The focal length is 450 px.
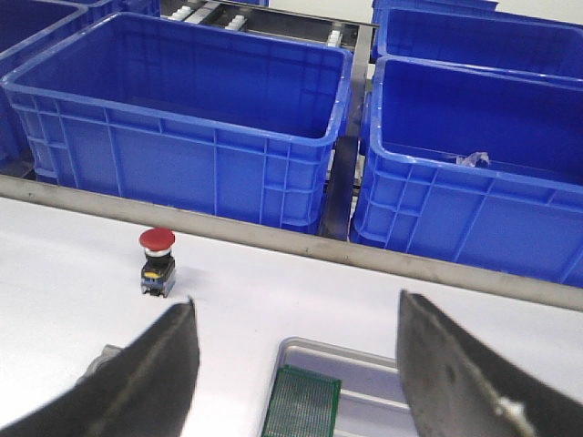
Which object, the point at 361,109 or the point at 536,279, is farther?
the point at 361,109

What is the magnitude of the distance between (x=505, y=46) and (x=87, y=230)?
0.895m

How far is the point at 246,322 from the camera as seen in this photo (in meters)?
0.505

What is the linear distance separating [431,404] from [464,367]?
19 mm

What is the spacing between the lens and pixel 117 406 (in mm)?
70

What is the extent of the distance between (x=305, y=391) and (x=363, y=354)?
0.077 m

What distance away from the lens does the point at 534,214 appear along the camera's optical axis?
1.718 feet

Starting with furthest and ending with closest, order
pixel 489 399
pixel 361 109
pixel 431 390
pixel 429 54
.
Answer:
pixel 429 54
pixel 361 109
pixel 431 390
pixel 489 399

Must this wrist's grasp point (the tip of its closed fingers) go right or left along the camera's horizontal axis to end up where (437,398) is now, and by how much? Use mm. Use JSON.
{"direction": "right", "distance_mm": 26}

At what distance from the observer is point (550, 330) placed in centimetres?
55.2

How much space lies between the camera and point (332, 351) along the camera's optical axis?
477 millimetres

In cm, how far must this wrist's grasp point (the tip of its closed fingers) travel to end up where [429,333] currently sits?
3.6

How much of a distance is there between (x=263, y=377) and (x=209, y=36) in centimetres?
57.9

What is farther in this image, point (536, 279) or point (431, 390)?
point (536, 279)

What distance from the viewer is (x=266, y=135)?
20.58 inches

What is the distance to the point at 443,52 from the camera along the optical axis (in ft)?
3.258

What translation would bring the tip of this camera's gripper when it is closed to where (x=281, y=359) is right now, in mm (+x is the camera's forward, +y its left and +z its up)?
(347, 11, -124)

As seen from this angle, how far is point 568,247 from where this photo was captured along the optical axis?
54.4 centimetres

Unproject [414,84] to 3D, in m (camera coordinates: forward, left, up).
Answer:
(0.755, -0.211, 0.207)

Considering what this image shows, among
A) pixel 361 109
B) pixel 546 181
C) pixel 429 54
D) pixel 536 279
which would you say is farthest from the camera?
pixel 429 54

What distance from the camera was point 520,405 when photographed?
2.63 inches

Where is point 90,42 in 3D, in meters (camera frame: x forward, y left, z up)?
(0.718, 0.314, 0.263)

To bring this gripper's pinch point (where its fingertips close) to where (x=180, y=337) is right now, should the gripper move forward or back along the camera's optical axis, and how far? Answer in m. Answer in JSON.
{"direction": "back", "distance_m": 0.018}

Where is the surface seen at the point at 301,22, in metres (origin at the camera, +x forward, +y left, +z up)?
(1.358, -0.037, 0.559)

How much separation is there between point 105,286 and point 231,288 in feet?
0.483

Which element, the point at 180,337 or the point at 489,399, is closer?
the point at 489,399

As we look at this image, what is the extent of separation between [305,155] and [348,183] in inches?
7.19
